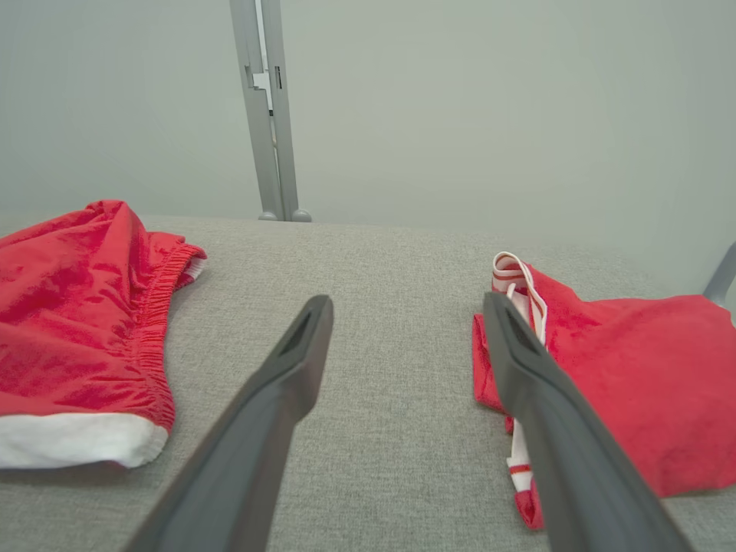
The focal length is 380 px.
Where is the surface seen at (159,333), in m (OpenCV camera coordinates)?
(-0.141, 0.039, 0.264)

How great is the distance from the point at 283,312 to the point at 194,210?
23.63 inches

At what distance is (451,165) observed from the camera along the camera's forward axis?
2.316 feet

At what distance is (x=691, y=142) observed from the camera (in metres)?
0.633

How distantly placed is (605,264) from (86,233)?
19.09 inches

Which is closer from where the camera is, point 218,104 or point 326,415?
point 326,415

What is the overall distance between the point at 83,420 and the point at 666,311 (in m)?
0.356

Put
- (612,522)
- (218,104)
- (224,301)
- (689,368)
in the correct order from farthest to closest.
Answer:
1. (218,104)
2. (224,301)
3. (689,368)
4. (612,522)

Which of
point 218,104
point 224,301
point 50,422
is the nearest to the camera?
point 50,422

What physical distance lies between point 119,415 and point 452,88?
0.651 metres

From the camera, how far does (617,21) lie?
1.815 ft

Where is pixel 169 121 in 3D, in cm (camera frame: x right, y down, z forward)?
(-35.9, -28.1, 70.3)

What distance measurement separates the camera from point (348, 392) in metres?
0.233

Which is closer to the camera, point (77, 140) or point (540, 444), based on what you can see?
point (540, 444)

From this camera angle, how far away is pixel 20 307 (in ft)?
0.788

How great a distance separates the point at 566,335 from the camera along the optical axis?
0.241 m

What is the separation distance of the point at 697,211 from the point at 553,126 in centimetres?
35.9

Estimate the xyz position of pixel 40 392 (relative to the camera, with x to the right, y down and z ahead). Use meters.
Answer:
(-0.173, 0.061, 0.205)

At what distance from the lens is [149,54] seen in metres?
0.644

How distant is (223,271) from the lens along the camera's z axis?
340 millimetres

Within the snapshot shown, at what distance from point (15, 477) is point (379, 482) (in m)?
0.182

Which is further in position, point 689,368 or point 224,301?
point 224,301

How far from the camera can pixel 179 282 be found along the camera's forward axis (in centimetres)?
31.2
